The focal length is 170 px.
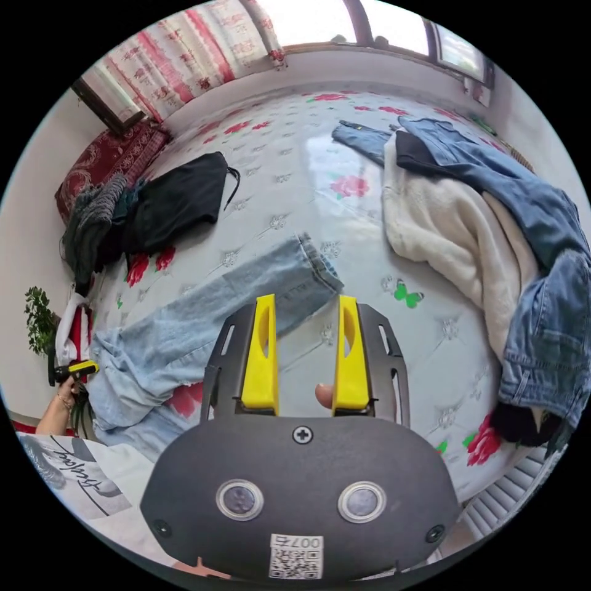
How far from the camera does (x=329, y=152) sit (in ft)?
1.514

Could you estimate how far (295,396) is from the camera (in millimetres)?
303

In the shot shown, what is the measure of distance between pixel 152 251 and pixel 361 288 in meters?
0.679

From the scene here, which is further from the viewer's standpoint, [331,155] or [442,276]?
[331,155]

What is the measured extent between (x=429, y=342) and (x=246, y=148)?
3.177 feet

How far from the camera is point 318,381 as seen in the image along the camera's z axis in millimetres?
303

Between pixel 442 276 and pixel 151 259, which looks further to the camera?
pixel 151 259

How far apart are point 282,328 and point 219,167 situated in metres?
0.647

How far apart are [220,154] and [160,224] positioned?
1.282 ft

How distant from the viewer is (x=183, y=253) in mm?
476

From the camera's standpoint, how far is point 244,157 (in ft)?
1.839

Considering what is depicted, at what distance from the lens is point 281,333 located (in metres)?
0.339

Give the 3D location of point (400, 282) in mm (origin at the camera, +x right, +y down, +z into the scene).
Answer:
(220, -39, 315)

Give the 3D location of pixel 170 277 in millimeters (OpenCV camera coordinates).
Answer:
(-386, -75, 463)

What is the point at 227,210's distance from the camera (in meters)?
0.475

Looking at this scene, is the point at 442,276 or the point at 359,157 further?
the point at 359,157

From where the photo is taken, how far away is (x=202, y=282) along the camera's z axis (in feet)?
1.382

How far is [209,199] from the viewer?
452mm

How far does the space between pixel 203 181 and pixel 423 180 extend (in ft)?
2.194

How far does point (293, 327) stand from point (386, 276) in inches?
8.57

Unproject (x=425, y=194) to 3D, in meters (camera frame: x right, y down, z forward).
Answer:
(0.312, -0.252, 0.291)
